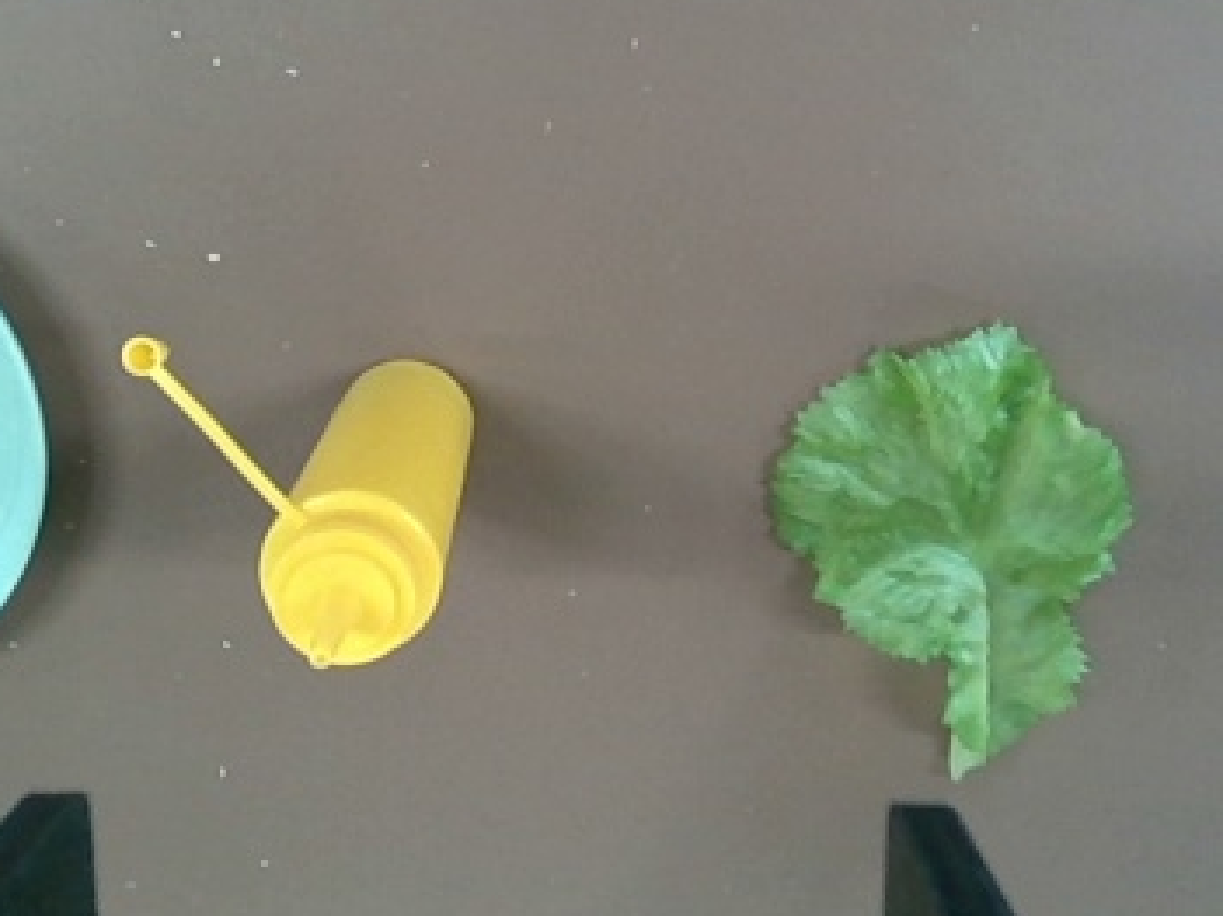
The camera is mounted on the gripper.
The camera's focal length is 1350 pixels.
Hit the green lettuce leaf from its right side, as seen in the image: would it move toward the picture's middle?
yes
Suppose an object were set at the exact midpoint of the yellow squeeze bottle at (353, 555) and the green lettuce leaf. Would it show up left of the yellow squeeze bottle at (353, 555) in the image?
no
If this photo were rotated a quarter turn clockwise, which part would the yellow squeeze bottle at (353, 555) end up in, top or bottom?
top
